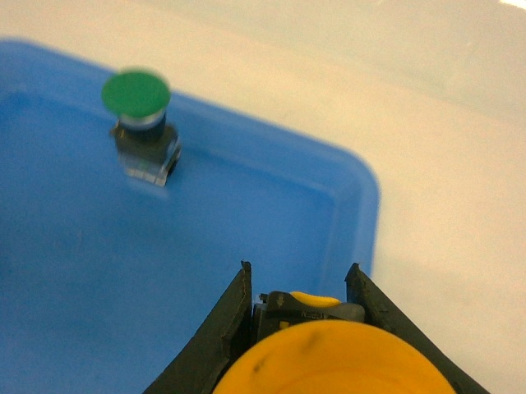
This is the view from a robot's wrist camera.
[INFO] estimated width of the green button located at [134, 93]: 3.7cm
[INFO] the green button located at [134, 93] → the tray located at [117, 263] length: 10.7cm
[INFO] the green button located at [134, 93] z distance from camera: 19.0cm
